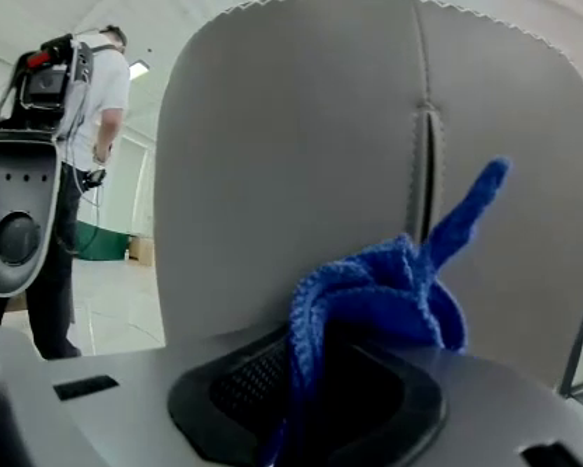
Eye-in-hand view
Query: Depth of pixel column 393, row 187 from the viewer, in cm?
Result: ~10.6 cm
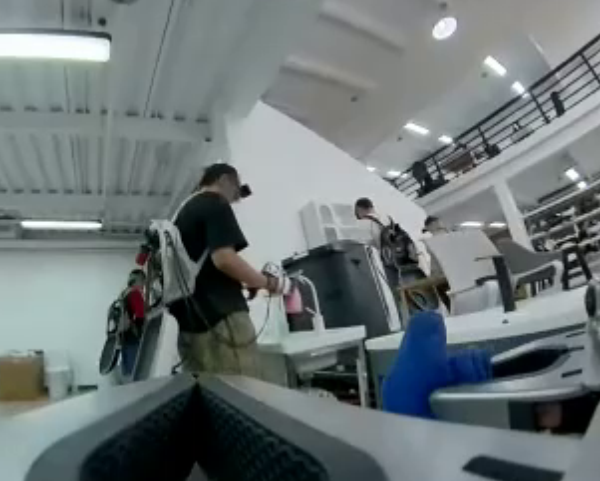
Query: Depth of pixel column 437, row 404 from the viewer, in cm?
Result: ~20.5 cm
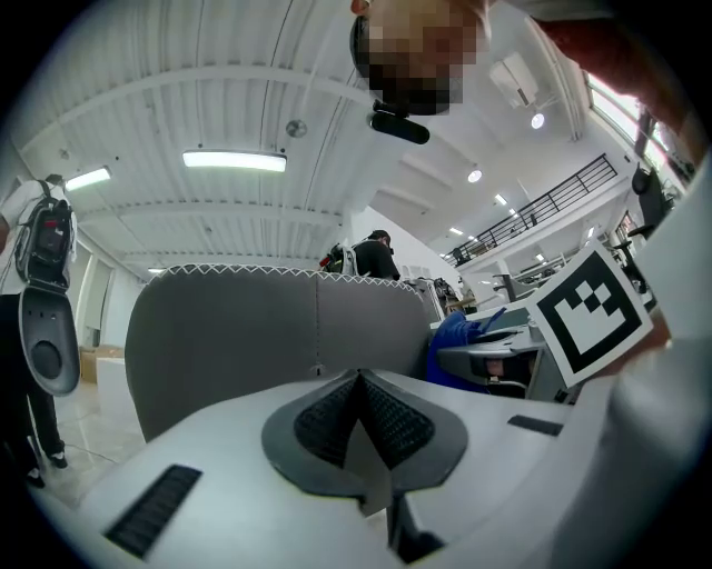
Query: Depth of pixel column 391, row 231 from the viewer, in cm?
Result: ~402.6 cm
